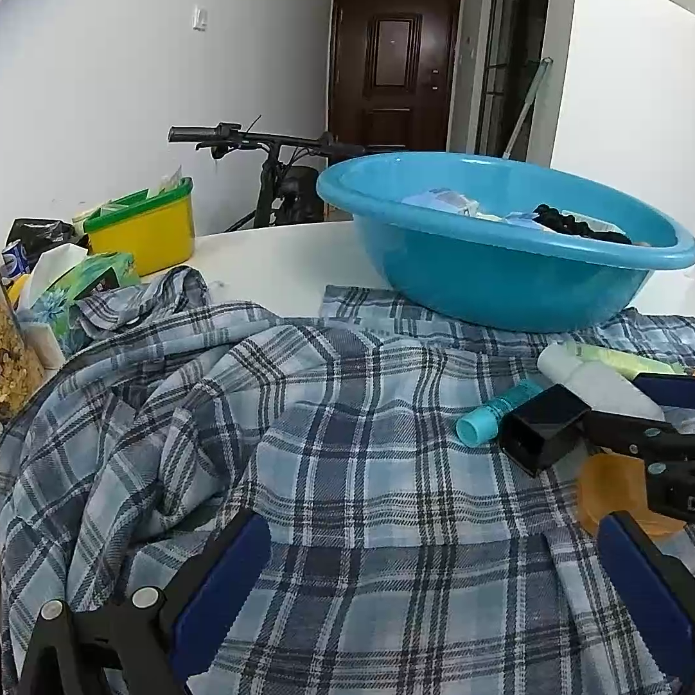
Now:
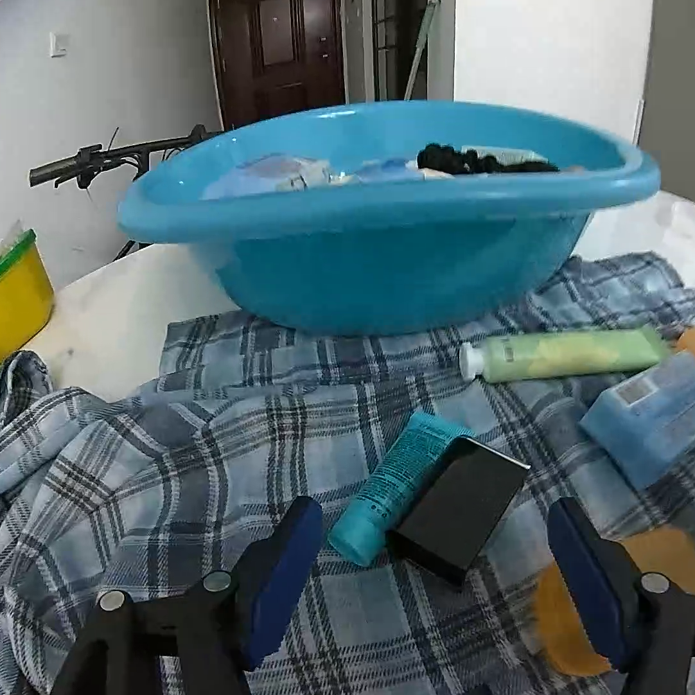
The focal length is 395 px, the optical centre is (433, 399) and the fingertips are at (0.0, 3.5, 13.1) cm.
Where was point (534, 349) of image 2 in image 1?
[595, 353]
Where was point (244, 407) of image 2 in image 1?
[407, 343]
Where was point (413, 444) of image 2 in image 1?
[517, 390]
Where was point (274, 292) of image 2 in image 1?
[427, 278]
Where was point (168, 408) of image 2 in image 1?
[347, 331]
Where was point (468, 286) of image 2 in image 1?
[558, 309]
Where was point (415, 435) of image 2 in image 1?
[516, 385]
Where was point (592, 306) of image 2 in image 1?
[639, 342]
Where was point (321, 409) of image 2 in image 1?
[455, 359]
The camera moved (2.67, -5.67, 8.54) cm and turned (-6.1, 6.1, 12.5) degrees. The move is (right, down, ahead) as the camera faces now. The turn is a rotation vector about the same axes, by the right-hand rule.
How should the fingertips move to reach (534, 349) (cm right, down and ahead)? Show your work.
Match in image 1: (595, 353)
Lens distortion: too large to triangulate
Estimated depth ≈ 17.8 cm
Right of the camera ≈ 4.7 cm
Down from the camera ≈ -2.3 cm
Offset = (right, down, depth) − fingertips = (4.7, -2.3, 17.8) − (0.0, 3.5, 13.1) = (4.7, -5.8, 4.7) cm
Between the fingers? no
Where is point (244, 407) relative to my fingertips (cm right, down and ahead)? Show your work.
Match in image 1: (407, 343)
Lens distortion: too large to triangulate
Estimated depth ≈ 15.2 cm
Right of the camera ≈ -7.9 cm
Down from the camera ≈ 0.3 cm
Offset = (right, down, depth) − fingertips = (-7.9, 0.3, 15.2) − (0.0, 3.5, 13.1) = (-7.9, -3.2, 2.1) cm
Between the fingers? no
